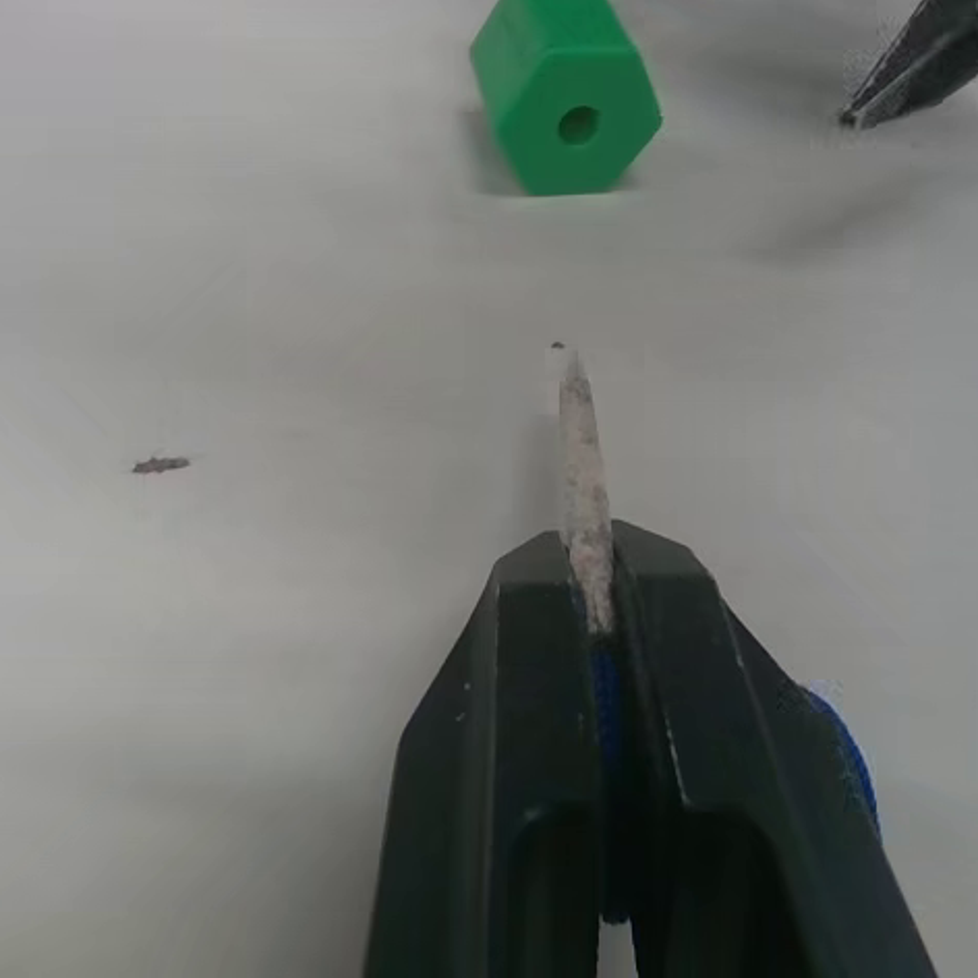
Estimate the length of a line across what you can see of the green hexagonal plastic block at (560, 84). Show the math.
Physical span ≈ 3.0 cm
Edge pixels: (487, 111), (639, 57)
Apparent span = √((639 − 487)² + (111 − 57)²) = 161 px
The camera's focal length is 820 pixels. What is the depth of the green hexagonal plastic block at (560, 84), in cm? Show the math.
Distance from the camera = focal length × physical span / apparent span = 820 × 3.0 / 161 = 15.3 cm
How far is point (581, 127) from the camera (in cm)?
16.2
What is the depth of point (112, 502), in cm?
12.1
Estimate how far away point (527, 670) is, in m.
0.065
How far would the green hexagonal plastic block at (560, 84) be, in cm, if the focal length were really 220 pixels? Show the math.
Distance from the camera = focal length × physical span / apparent span = 220 × 3.0 / 161 = 4.1 cm
